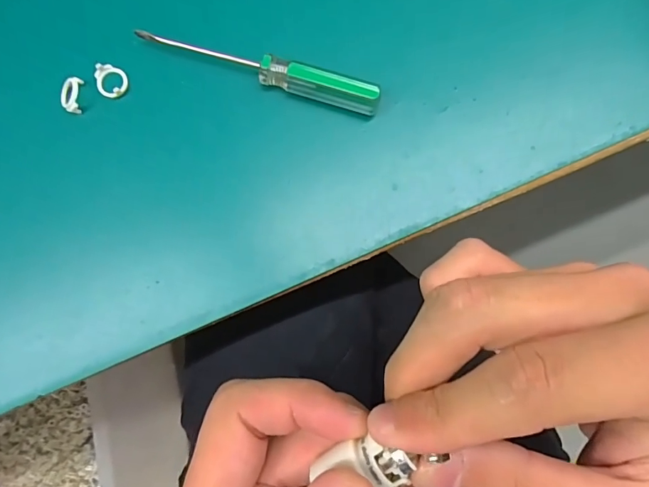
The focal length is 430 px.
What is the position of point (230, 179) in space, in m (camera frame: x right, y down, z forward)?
(-0.102, -0.069, 0.468)

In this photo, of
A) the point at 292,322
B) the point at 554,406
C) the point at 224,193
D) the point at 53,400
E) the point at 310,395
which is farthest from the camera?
the point at 53,400

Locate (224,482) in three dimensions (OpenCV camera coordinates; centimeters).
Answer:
(-2.8, 6.7, 12.1)

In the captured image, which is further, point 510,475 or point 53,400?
point 53,400

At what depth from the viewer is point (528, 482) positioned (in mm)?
113

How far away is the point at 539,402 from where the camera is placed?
0.10 m

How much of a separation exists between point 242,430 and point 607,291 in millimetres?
111

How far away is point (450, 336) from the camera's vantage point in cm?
11.8

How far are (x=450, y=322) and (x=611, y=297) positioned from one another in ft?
0.15

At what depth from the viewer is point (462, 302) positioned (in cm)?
11.7

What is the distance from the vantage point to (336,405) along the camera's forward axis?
0.13 meters

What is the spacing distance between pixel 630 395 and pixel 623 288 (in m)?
0.03

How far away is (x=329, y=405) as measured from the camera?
5.05 inches

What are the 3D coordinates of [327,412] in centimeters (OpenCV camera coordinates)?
(0.1, 5.0, 12.7)

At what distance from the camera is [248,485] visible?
0.412ft

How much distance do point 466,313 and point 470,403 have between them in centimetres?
2.3

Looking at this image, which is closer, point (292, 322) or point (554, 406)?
point (554, 406)

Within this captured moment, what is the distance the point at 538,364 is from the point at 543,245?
1.11 metres

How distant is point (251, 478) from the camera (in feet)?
0.42

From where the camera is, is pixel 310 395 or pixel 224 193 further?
pixel 224 193

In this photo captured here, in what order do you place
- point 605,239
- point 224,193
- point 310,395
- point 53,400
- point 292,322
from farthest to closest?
point 605,239 → point 53,400 → point 224,193 → point 292,322 → point 310,395

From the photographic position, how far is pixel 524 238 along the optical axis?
3.609 ft
